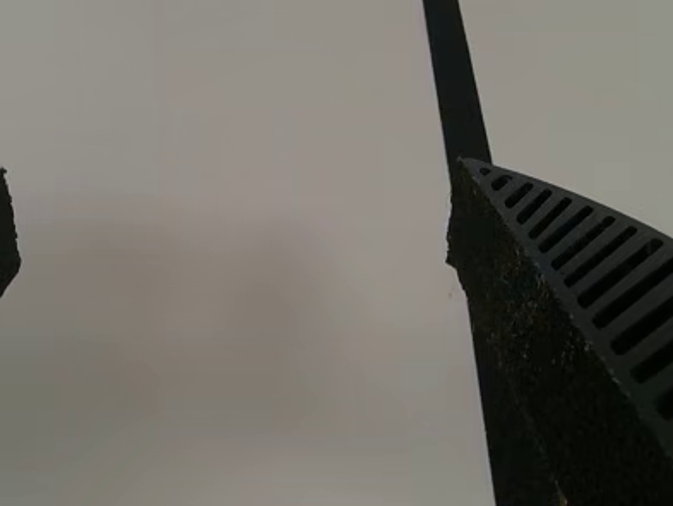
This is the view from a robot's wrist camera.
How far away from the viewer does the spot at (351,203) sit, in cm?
Somewhere near 35.5 cm.

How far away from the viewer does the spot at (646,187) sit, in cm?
I'd estimate 37.5 cm.

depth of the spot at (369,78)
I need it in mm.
Roughly 408 mm.

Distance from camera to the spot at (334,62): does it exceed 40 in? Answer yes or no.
No

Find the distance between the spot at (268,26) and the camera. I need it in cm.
Depth: 42.7 cm.

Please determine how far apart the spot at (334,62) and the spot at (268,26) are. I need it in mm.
Around 54 mm, point to point.

